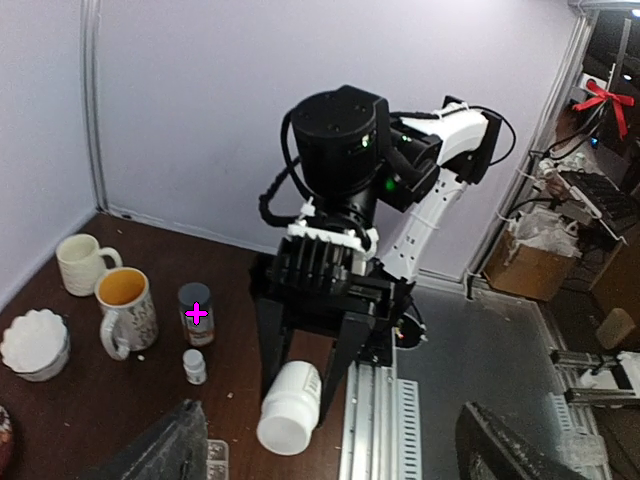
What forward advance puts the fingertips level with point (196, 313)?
336 millimetres

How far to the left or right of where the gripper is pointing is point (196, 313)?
Left by 208 millimetres

